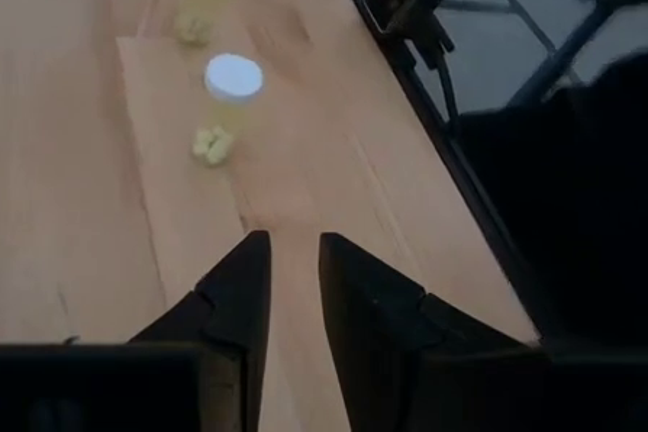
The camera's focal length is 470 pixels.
Operator: the depth at the white cap seen at (232, 71) (inches)? Leave out the unit.
Robot: 8.4
Operator: Would the gripper have to move left or right to meet the white cap seen at (232, 71)?
Robot: left
Operator: To center the gripper's aim on the white cap seen at (232, 71), which vertical direction in the camera picture?
Robot: up
